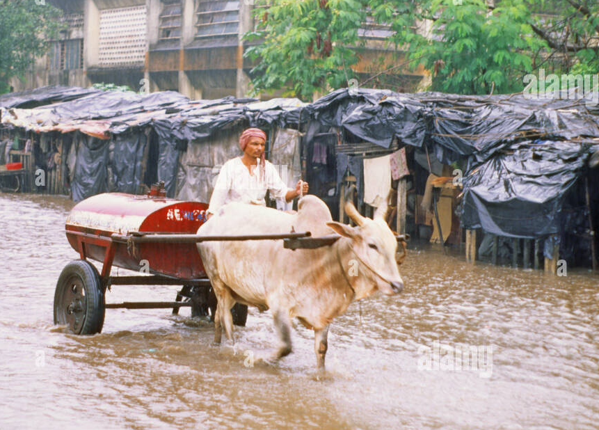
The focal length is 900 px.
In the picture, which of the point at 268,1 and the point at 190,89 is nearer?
the point at 268,1

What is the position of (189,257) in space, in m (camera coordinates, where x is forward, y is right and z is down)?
(8.22, -1.01, 0.39)

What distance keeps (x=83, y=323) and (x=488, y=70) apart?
49.2ft

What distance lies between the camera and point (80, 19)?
42.4 meters

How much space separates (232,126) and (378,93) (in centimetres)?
480

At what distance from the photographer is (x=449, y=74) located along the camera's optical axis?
72.2 ft

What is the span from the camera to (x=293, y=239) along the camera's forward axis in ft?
22.3

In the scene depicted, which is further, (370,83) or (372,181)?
(370,83)

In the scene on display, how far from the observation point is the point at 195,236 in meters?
7.29

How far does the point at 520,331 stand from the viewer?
9497 millimetres

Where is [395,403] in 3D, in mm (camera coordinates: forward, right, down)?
(6491, 683, 1347)

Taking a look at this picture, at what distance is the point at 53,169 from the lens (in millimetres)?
29356

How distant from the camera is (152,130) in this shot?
24.6 meters

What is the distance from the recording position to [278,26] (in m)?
24.9

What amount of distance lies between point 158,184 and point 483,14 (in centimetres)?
1380

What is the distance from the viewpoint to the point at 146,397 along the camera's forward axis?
6.47 metres

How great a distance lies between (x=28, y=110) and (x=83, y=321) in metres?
23.4

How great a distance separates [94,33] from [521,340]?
117ft

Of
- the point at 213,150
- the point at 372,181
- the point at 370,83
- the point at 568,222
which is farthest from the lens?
the point at 370,83

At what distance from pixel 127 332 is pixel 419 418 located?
11.4 ft

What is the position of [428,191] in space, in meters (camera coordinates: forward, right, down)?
(17.93, 2.53, -0.46)

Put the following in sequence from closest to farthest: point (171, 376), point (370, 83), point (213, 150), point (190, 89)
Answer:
point (171, 376)
point (213, 150)
point (370, 83)
point (190, 89)
